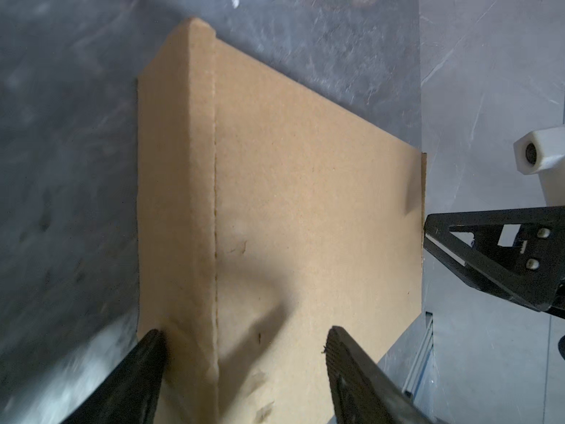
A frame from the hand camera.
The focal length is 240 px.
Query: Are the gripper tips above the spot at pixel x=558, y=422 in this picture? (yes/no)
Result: yes
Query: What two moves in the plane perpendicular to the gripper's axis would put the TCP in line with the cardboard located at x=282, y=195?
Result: 0.017 metres to the right / 0.044 metres up
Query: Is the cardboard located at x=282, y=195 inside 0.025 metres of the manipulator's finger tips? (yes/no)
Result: no
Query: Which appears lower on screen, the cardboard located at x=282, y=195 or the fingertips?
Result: the fingertips
